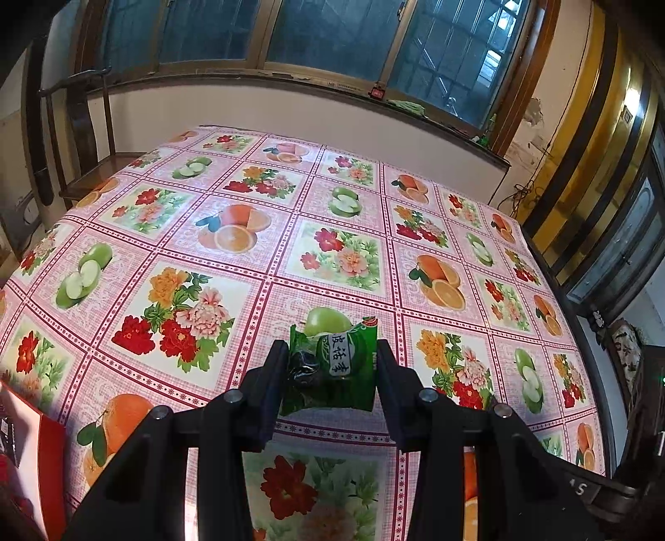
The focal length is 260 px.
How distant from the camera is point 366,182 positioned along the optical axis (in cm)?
42.5

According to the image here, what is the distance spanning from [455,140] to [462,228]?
2.973 feet

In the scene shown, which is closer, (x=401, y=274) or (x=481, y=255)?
(x=401, y=274)

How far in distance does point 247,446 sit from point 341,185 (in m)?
0.39

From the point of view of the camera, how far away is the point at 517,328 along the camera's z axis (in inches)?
10.69

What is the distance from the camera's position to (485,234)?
434 mm

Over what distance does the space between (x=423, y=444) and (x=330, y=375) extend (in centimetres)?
5.2

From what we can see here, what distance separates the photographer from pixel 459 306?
267 millimetres

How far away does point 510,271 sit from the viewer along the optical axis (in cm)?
36.9

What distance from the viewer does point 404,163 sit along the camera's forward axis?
1.11m

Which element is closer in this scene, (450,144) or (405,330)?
(405,330)

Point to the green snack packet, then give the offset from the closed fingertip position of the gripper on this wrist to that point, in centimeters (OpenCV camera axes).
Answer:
(333, 368), offset (0.1, 0.4, -2.4)

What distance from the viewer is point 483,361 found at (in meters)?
0.22

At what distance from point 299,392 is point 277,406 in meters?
0.02

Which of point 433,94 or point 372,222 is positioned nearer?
point 372,222

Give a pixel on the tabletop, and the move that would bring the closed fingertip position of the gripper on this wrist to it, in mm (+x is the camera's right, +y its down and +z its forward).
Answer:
[341,257], offset (11, -58, 141)

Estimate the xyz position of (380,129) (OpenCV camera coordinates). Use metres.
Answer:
(0.228, -0.687, 1.011)

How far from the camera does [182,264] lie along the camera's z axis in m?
0.21

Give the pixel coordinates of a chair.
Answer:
(79, 124)

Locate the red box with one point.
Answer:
(31, 462)

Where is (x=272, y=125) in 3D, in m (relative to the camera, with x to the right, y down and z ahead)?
(-0.273, -0.711, 1.007)
